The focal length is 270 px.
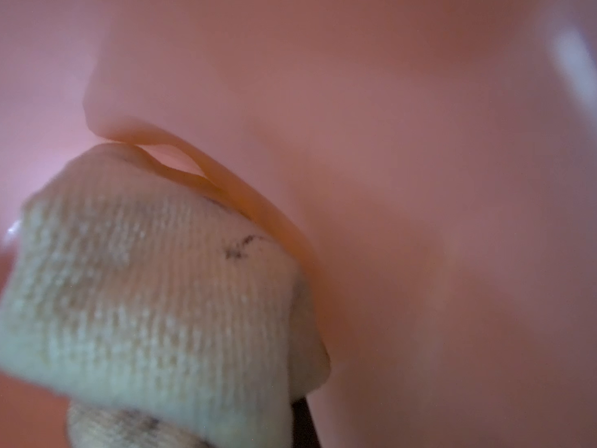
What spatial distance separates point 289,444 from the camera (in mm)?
62

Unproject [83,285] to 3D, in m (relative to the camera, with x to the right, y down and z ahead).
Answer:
(-0.043, 0.012, 0.051)

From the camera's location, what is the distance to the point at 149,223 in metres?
0.06

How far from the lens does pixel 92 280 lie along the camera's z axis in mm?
52

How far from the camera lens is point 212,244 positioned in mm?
67

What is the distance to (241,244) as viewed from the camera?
0.07 meters

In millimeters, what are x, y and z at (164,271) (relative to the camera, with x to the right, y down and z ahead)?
(-29, 10, 57)

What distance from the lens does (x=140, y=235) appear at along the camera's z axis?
0.06 meters

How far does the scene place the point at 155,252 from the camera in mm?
58

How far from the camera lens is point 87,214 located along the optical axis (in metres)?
0.05

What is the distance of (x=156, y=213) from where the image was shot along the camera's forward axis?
6.3 centimetres

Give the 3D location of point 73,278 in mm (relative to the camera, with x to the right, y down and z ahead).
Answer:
(-45, 10, 50)
